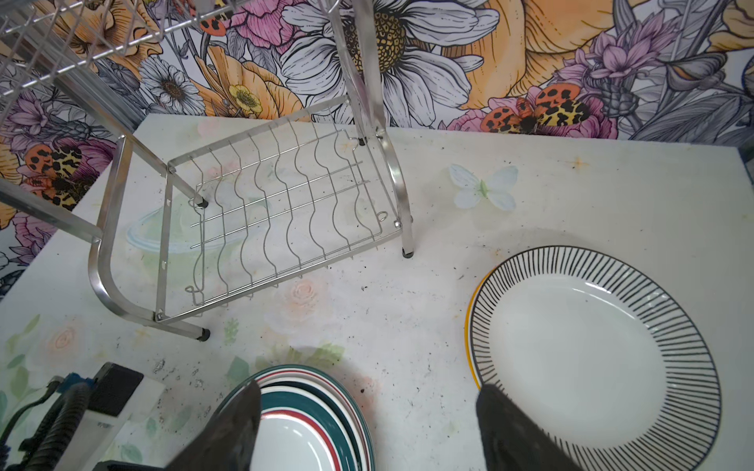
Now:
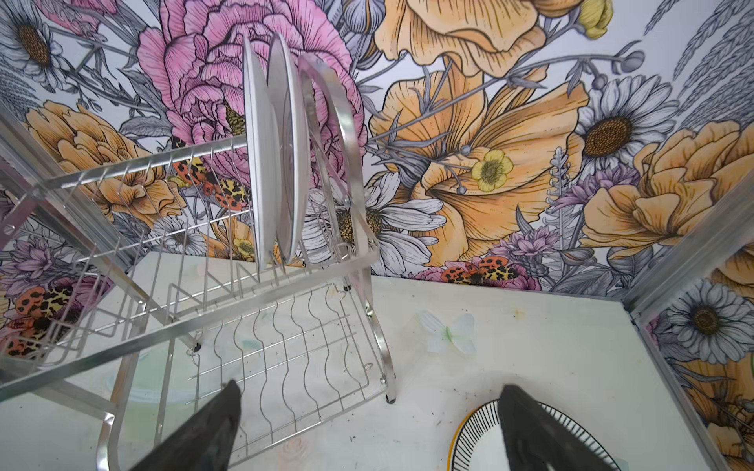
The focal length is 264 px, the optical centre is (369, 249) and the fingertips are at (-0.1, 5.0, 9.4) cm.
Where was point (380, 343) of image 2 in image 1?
[395, 176]
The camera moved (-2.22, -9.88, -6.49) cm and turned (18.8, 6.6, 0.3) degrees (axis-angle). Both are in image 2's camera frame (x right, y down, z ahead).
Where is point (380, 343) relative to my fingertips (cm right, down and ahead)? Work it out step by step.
In image 1: (395, 176)
Lens distortion: small, but non-square pixels can throw off triangulation
Depth: about 34.4 cm
Right of the camera: about 1.5 cm
Down from the camera: about 11.4 cm
Offset = (right, down, depth) - fingertips = (1.5, 11.4, 34.4) - (-0.1, 5.0, 9.4) = (1.6, 6.4, 25.0) cm
Would the fingertips close on that exact spot? no
